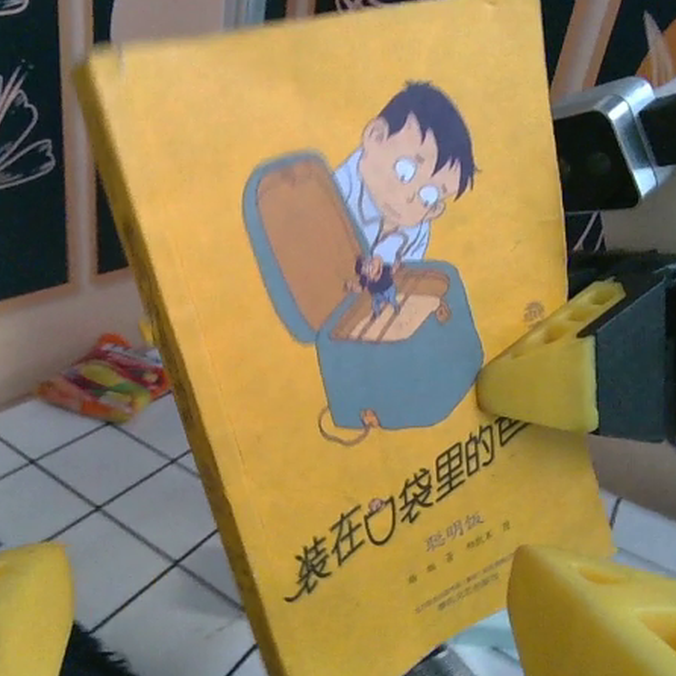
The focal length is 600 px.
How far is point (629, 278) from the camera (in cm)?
20.9
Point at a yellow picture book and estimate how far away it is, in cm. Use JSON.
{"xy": [332, 185], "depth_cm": 17.3}
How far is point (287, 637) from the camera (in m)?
0.186
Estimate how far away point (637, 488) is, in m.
0.699
